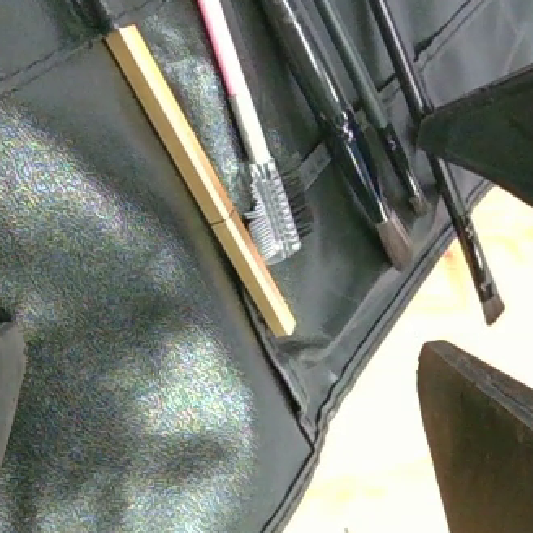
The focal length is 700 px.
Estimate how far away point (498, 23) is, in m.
0.316
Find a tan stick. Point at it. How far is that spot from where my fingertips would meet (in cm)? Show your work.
Where the fingertips would meet: pixel (215, 350), depth ~ 14.9 cm
Tan stick: pixel (127, 44), depth ~ 16.4 cm
Forward = object depth - fingertip depth = 16.4 - 14.9 = 1.5 cm
Right of the fingertips ~ -2.1 cm
Down from the fingertips ~ -6.9 cm
Distance = sqrt(forward**2 + right**2 + down**2) = sqrt(1.5**2 + (-2.1)**2 + (-6.9)**2) = 7.4 cm
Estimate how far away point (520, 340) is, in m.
0.347
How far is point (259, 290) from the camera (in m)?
0.194
